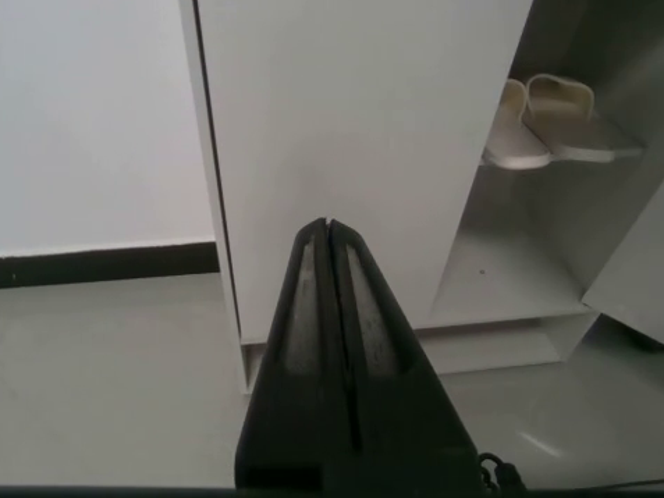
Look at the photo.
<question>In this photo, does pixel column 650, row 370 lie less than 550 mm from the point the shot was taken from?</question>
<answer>Nope.</answer>
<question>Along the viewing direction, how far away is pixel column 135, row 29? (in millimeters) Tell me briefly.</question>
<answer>570 mm or so.</answer>
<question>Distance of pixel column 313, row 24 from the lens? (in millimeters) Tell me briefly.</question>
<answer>Close to 329 mm.</answer>
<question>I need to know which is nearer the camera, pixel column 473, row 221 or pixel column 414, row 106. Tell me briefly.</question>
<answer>Closer: pixel column 414, row 106</answer>
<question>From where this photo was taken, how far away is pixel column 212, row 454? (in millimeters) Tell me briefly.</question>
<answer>Depth: 642 mm.</answer>
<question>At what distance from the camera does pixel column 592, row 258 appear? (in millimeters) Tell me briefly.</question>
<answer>About 695 mm from the camera.</answer>
